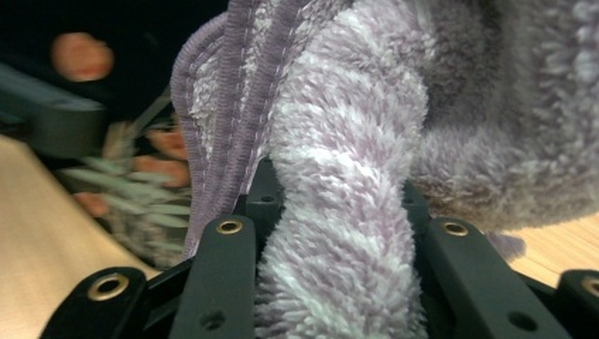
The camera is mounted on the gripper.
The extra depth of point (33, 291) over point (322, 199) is 8 centimetres.
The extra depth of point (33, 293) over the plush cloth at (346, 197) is 8 centimetres.
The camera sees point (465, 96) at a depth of 8 centimetres.
